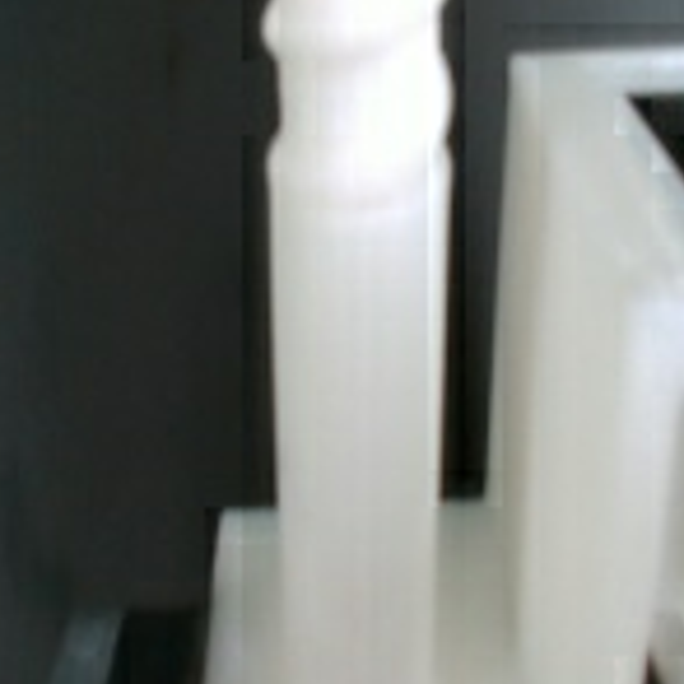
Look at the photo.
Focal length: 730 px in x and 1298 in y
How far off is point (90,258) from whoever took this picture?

15 cm

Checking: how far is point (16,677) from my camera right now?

15 cm

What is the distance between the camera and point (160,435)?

15 cm

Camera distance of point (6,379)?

15 cm

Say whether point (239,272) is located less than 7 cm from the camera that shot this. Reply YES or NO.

NO

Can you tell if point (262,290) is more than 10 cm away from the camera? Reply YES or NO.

YES

